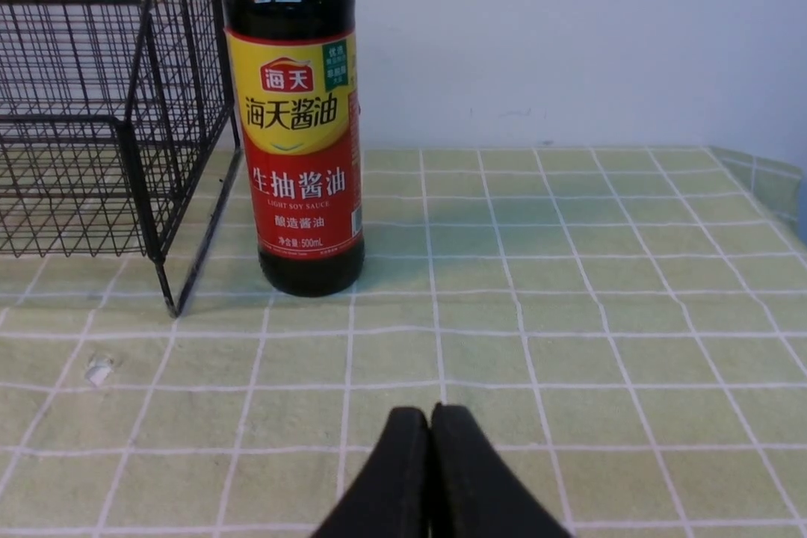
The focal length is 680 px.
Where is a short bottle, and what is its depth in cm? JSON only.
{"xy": [291, 42], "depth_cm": 29.7}
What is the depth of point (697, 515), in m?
0.28
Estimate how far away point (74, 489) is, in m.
0.29
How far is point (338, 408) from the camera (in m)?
0.33
